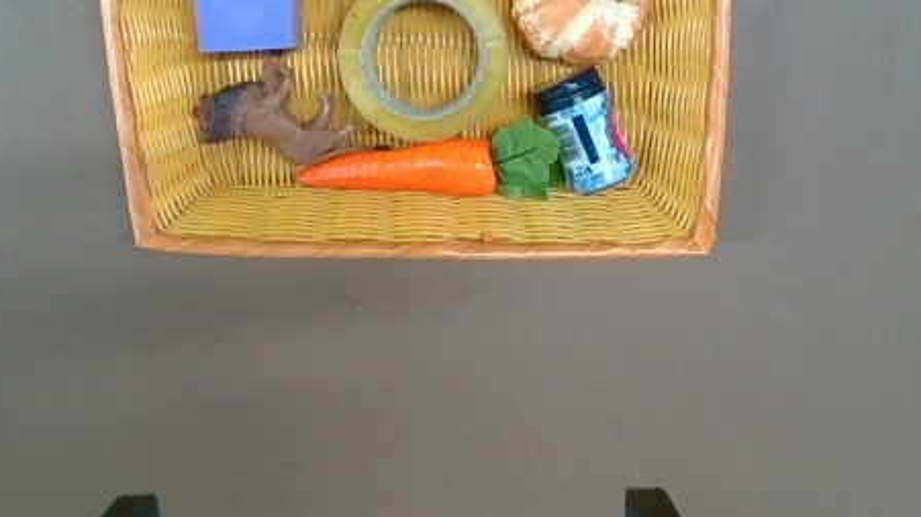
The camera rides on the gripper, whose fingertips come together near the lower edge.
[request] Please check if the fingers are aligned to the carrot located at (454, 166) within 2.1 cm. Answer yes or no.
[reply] No
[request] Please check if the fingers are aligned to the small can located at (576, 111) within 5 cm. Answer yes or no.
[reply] No
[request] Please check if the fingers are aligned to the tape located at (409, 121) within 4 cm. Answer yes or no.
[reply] No
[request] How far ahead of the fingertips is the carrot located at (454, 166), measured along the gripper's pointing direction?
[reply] Around 15.5 in forward.
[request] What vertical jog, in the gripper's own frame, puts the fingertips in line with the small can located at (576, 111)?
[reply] Go 3.4 in up.
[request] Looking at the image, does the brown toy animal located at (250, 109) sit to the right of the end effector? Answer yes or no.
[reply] No
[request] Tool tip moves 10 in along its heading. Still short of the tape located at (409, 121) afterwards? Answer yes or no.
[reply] Yes
